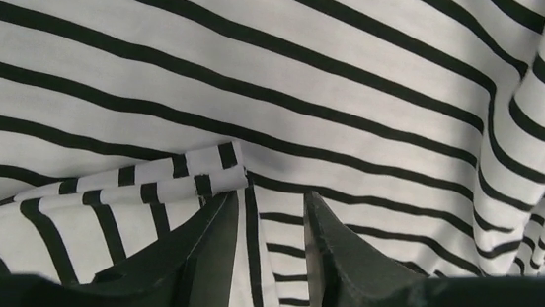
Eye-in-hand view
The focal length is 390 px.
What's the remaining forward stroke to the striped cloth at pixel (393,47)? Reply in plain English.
In the pointing direction, the distance still to close between the jaws and the striped cloth at pixel (393,47) is 47 millimetres.
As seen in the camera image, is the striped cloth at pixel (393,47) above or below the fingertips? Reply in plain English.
In the camera image, the striped cloth at pixel (393,47) is above the fingertips.
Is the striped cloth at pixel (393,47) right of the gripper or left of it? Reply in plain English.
Compared with the jaws, the striped cloth at pixel (393,47) is off to the right.
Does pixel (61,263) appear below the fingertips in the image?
Yes.
